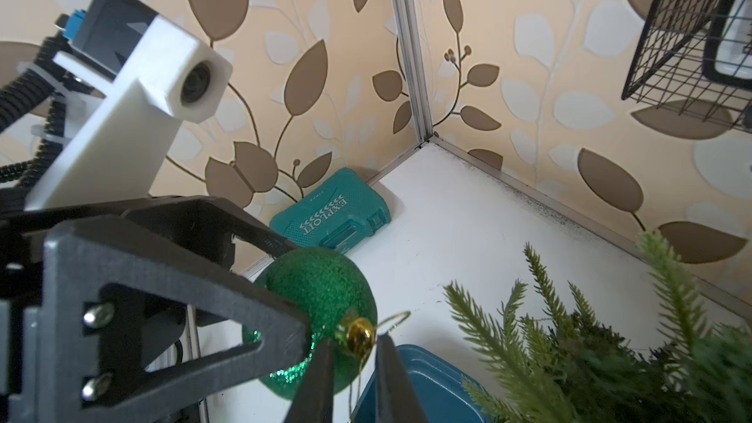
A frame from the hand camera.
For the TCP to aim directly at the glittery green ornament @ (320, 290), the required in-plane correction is 1.1 centimetres left and 0.9 centimetres up.
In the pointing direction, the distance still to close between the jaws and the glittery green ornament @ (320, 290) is 1.8 centimetres.
